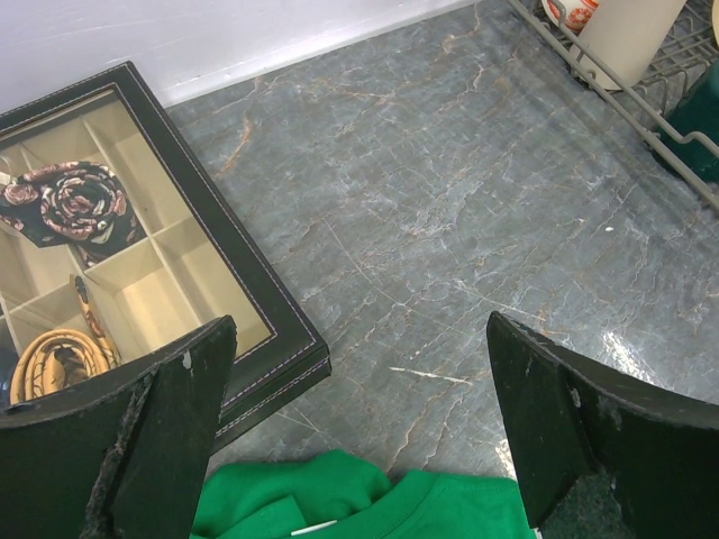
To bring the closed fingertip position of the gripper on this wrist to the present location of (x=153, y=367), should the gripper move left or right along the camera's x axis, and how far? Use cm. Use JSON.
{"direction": "left", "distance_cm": 4.6}

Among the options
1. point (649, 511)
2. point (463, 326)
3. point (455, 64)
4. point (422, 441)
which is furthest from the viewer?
point (455, 64)

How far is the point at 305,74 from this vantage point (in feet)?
1.68

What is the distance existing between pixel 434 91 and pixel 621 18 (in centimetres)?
19.7

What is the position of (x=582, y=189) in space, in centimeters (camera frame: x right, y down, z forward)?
(22.1, -8.3, 44.6)

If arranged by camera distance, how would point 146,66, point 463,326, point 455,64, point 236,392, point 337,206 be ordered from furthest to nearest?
point 455,64, point 146,66, point 337,206, point 463,326, point 236,392

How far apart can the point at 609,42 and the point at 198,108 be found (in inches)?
17.64

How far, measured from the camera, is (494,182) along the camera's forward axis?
0.45 meters

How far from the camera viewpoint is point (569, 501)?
91 mm

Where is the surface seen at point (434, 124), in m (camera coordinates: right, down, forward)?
(0.075, -0.161, 0.481)

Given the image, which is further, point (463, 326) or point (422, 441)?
point (463, 326)

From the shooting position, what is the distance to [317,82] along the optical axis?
1.660 ft

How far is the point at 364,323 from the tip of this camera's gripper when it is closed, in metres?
0.23

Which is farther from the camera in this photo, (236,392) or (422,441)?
(422,441)

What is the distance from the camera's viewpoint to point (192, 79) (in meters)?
0.50

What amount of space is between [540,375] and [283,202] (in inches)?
14.31

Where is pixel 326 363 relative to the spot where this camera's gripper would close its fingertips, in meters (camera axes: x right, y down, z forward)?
(-0.027, 0.049, 0.174)

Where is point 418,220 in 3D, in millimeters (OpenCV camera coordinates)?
(51, -49, 427)

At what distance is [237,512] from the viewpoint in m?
0.28

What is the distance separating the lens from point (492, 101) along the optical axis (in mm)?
497

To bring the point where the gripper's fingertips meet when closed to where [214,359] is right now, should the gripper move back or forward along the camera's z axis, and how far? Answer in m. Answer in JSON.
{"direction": "back", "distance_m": 0.020}

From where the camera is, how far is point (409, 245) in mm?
415

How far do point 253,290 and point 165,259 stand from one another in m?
0.10

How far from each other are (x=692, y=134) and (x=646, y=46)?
0.15m

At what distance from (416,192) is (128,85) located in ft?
0.93

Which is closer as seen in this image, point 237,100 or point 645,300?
point 645,300

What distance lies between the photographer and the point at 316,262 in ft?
1.33
